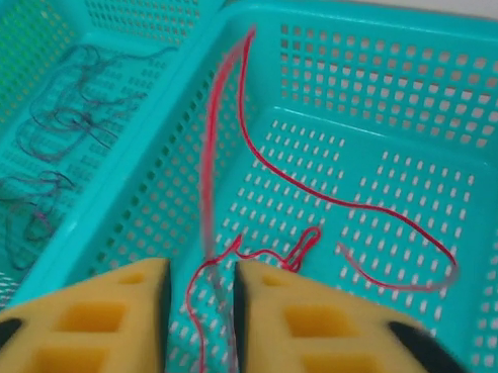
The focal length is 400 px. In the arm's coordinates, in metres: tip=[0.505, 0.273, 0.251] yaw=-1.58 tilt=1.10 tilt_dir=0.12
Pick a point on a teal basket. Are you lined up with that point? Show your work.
Teal basket: pixel (387, 107)
Spot straight below the gripper: (281, 365)
Offset right in the image: about 0.107 m
Offset up in the image: about 0.176 m
Image right, in the arm's axes = (cos(yaw), sin(yaw)) = (cos(-1.58), sin(-1.58)) = (-0.009, -1.000)
Image up, in the arm's axes = (-sin(yaw), cos(yaw)) = (1.000, -0.009)
Move = offset right * image right + offset up * image up = 0.107 * (-0.009, -1.000) + 0.176 * (1.000, -0.009) = (0.175, -0.109) m
New position = tip + move = (0.505, 0.273) + (0.175, -0.109) = (0.680, 0.164) m
Distance to move = sqrt(0.175^2 + (-0.109)^2) = 0.206 m
Lined up (within 0.02 m)? 0.206 >= 0.02, so no
